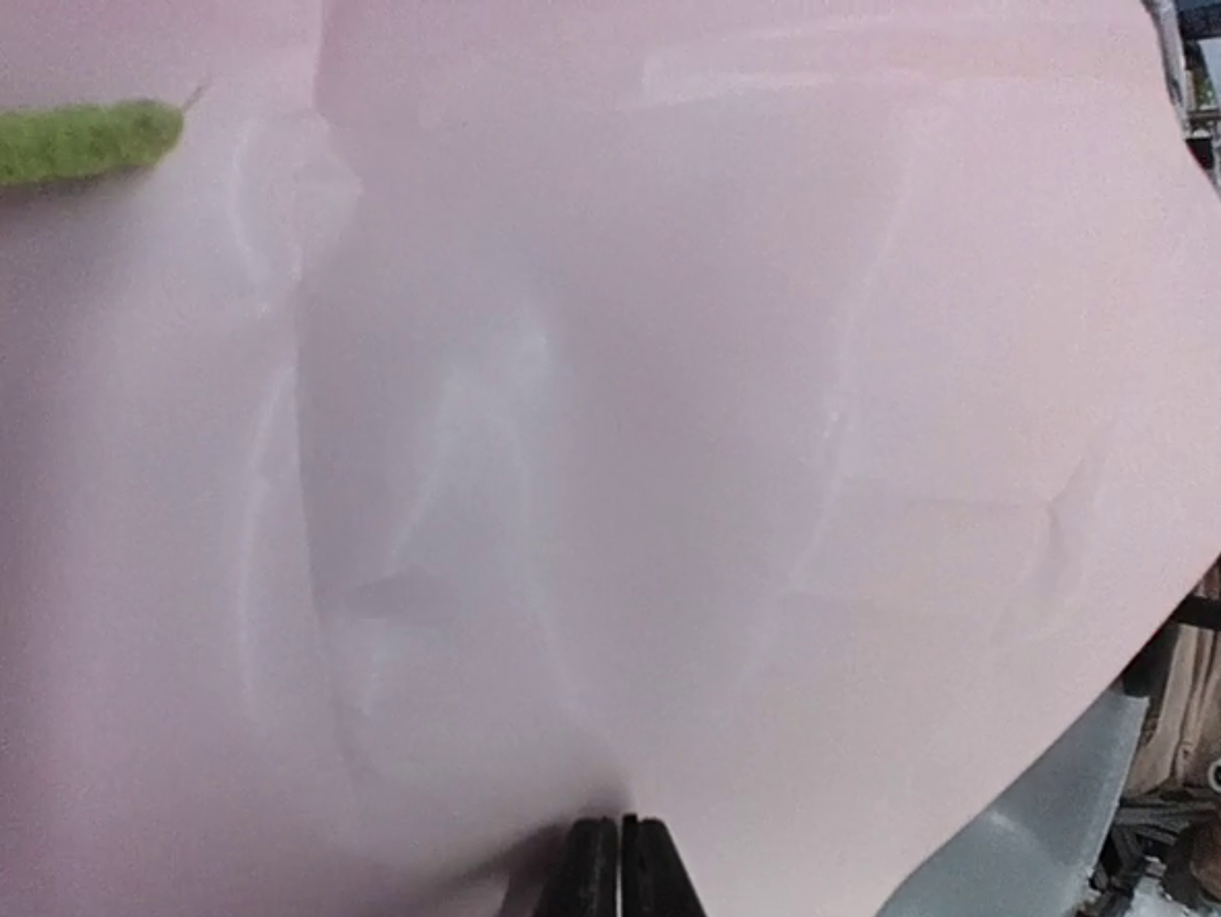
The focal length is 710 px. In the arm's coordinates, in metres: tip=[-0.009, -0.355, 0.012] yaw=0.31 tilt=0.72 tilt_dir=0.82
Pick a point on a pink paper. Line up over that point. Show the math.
Pink paper: at (702, 415)
Spot straight below the gripper: (596, 828)
Offset right in the picture ≈ 0.020 m
Offset up in the picture ≈ 0.061 m
Picture right, in the arm's axes = (cos(yaw), sin(yaw)) = (cos(0.31), sin(0.31)) = (0.952, 0.305)
Picture up, in the arm's axes = (-sin(yaw), cos(yaw)) = (-0.305, 0.952)
Move = offset right × picture right + offset up × picture up = 0.020 × (0.952, 0.305) + 0.061 × (-0.305, 0.952) = (0.000, 0.064) m
Target = tip + move = (-0.009, -0.355) + (0.000, 0.064) = (-0.009, -0.291) m
Length of the move = √(0.000² + 0.064²) = 0.064 m
Lined up before moving (within 0.02 m)? 0.064 ≥ 0.02, so no
